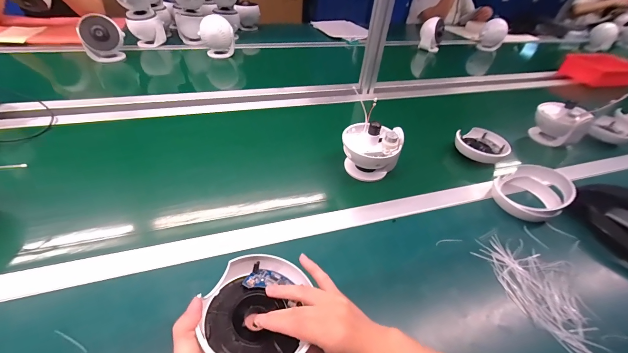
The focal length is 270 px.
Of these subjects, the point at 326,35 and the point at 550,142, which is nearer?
the point at 550,142

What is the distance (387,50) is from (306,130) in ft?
2.86

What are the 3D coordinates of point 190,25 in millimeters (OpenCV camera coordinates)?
(-501, -611, 1097)

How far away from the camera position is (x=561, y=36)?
1763mm

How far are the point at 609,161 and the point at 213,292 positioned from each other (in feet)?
3.37

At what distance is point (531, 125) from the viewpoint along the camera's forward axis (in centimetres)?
77.2

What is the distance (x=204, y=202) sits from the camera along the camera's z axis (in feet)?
4.02

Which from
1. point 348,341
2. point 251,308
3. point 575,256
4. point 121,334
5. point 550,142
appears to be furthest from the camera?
point 550,142

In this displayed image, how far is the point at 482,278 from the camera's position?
16.61 inches

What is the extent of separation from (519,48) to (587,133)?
1360 millimetres

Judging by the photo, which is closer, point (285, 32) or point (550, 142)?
point (550, 142)

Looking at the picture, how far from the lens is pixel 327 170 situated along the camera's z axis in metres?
1.15

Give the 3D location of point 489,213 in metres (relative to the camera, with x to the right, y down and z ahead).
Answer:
(0.346, 0.073, 0.532)

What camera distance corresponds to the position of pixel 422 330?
14.22 inches

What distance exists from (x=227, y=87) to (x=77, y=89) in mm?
670

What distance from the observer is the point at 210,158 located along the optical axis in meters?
1.20

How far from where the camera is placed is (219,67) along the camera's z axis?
105.8 cm

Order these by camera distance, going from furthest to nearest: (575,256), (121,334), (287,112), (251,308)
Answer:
(287,112) → (575,256) → (121,334) → (251,308)

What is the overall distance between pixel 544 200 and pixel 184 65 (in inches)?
56.07

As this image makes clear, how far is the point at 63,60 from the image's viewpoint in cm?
127.3

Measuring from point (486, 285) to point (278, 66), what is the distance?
1.32 metres

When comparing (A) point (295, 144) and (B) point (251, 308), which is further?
(A) point (295, 144)

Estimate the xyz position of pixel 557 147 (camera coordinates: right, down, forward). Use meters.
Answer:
(0.637, -0.075, 0.706)
